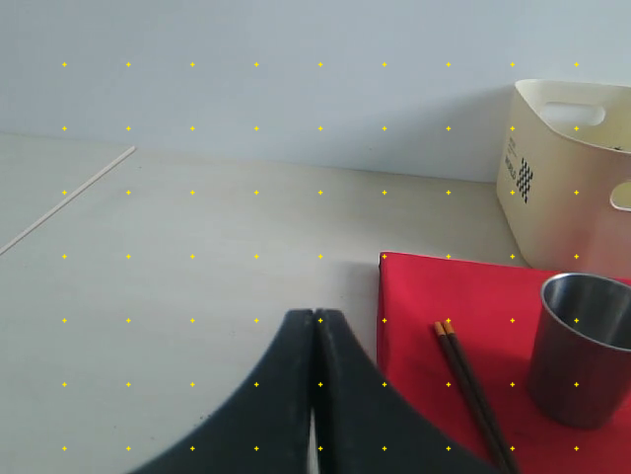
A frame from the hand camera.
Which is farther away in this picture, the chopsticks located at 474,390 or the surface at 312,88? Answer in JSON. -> {"result": "surface at 312,88"}
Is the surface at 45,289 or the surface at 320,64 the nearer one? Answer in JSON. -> {"result": "surface at 45,289"}
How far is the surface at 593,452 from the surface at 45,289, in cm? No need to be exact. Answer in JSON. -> {"result_cm": 42}
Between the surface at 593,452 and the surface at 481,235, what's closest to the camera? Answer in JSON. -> {"result": "surface at 593,452"}
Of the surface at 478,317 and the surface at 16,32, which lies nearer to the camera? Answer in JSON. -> {"result": "surface at 478,317"}
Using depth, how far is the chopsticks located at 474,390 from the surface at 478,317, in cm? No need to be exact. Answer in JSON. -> {"result_cm": 8}
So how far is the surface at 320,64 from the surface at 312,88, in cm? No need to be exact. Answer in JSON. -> {"result_cm": 3}
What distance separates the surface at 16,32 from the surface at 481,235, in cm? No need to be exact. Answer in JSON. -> {"result_cm": 62}
